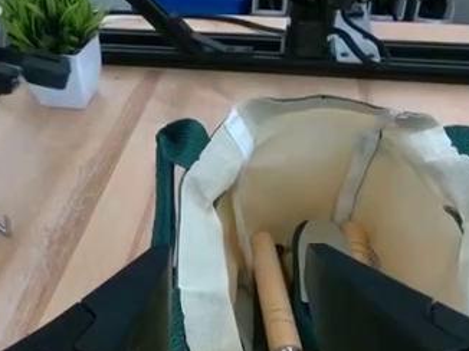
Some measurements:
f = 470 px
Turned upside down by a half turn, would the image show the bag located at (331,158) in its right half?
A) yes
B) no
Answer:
B
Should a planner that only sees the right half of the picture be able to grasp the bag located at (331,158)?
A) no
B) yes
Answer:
B
